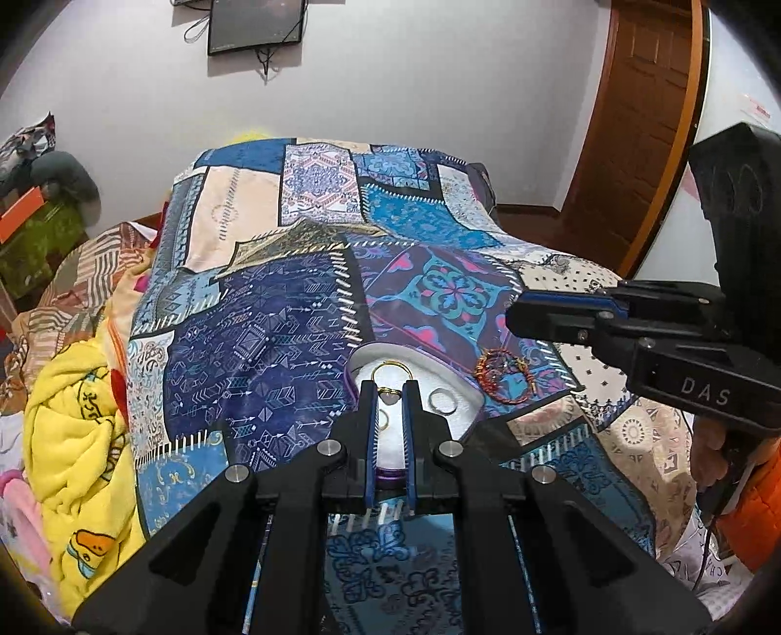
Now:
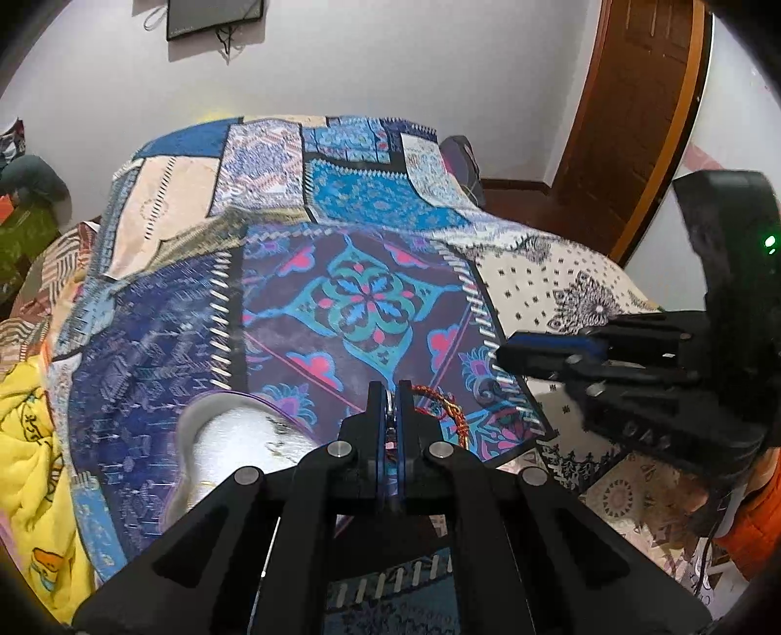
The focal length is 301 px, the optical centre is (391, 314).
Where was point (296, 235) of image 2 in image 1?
[389, 244]
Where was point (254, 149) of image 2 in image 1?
[310, 170]
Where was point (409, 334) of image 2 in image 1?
[484, 316]
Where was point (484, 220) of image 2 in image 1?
[512, 242]
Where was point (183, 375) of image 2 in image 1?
[320, 340]
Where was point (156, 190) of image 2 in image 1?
[225, 197]
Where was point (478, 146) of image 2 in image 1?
[492, 173]
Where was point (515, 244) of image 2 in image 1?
[542, 261]
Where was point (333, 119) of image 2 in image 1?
[376, 147]
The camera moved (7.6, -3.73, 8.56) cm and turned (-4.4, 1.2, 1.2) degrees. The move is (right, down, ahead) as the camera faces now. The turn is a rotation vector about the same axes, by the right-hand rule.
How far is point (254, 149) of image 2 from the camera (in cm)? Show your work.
Match in image 1: (310, 170)
Lens distortion: too large to triangulate
Estimated depth ≈ 49.7 cm
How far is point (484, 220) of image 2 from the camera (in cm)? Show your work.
Match in image 1: (512, 242)
Lens distortion: too large to triangulate
Estimated depth ≈ 50.2 cm
